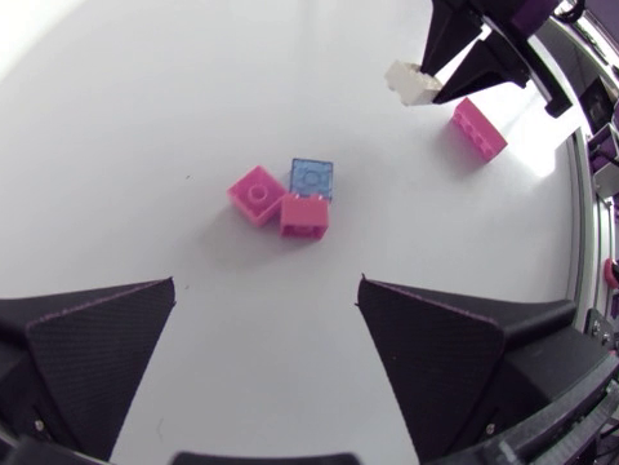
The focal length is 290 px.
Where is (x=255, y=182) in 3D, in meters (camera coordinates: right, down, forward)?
(-0.038, -0.035, 0.204)

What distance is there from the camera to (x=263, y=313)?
0.652 ft

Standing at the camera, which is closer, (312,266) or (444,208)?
(312,266)

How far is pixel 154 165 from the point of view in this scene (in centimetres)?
22.0

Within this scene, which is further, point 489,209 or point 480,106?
point 480,106

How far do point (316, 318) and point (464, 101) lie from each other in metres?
0.244

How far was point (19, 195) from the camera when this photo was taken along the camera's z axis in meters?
0.192

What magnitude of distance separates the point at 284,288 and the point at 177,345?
88mm

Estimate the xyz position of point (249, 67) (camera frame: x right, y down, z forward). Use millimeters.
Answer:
(-57, -168, 263)

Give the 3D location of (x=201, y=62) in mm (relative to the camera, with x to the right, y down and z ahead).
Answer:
(-110, -182, 260)

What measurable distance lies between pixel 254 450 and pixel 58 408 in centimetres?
17.9

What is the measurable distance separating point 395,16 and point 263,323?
0.427 meters

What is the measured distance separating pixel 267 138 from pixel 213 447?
0.827 feet

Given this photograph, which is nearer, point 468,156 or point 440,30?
point 440,30

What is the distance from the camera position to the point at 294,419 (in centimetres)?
17.9

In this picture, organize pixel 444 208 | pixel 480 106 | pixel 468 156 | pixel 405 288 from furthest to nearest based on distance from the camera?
pixel 480 106 → pixel 468 156 → pixel 444 208 → pixel 405 288

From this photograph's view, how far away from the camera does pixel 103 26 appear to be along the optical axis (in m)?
0.276

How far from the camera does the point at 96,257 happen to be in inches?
7.54

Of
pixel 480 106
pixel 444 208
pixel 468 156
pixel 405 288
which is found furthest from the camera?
pixel 480 106

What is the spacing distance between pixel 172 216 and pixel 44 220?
0.141 meters

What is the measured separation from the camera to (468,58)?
0.159 metres

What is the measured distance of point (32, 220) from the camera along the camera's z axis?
0.620 ft

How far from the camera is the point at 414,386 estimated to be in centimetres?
7.4
